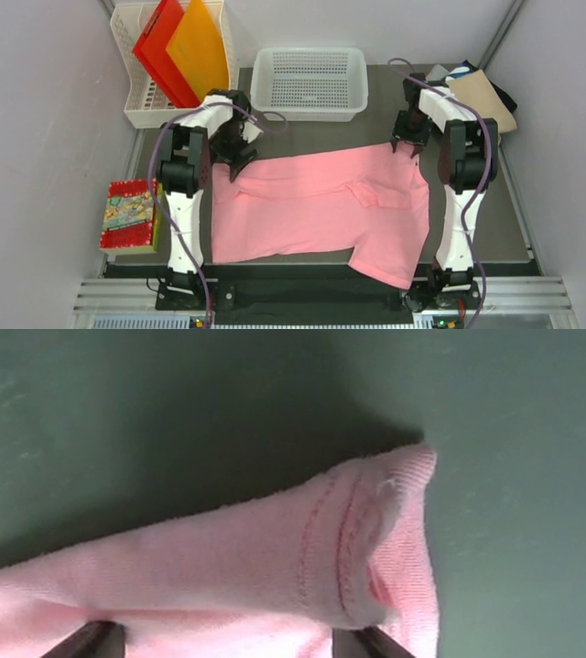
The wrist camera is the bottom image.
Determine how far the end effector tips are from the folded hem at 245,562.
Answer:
1.2 in
